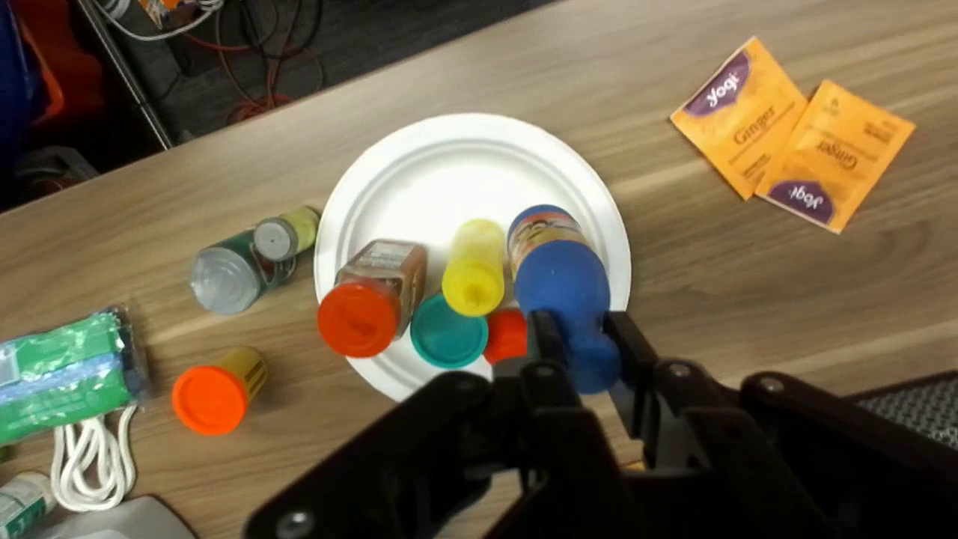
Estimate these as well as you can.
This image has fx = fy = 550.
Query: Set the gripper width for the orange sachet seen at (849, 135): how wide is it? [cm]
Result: 6.5 centimeters or so.
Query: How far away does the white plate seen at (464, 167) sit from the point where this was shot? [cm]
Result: The depth is 37.1 centimeters.
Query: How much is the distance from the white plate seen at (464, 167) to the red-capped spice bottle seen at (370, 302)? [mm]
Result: Straight line: 127 millimeters.
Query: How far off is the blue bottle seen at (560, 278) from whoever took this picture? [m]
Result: Looks like 0.175 meters.
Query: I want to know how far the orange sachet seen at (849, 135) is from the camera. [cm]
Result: It's 34.6 centimeters away.
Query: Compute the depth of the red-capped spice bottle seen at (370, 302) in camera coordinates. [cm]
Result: It's 29.1 centimeters away.
